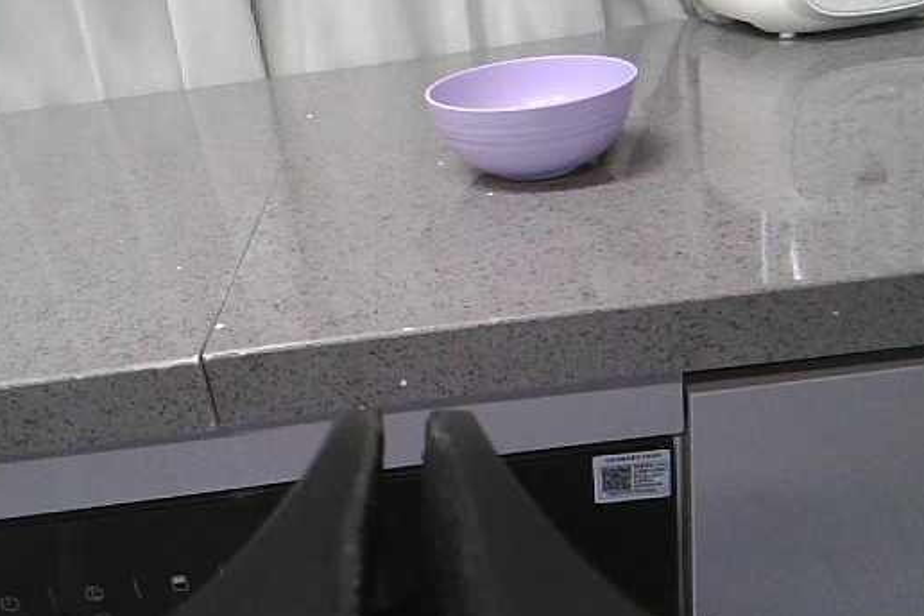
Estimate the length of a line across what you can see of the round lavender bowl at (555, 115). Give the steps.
Physical span: about 11.4 cm
Opposite edges: (441, 128), (630, 107)
Span in the image = sqrt((630 - 441)^2 + (128 - 107)^2) = 190 px
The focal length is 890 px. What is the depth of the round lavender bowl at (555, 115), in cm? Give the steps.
Distance from the camera = focal length * physical span / span in the image = 890 * 11.4 / 190 = 53.4 cm
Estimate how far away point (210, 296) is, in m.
0.472
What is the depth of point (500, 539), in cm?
9.0
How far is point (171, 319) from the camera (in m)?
0.453
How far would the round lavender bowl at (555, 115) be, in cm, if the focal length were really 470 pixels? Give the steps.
Distance from the camera = focal length * physical span / span in the image = 470 * 11.4 / 190 = 28.2 cm
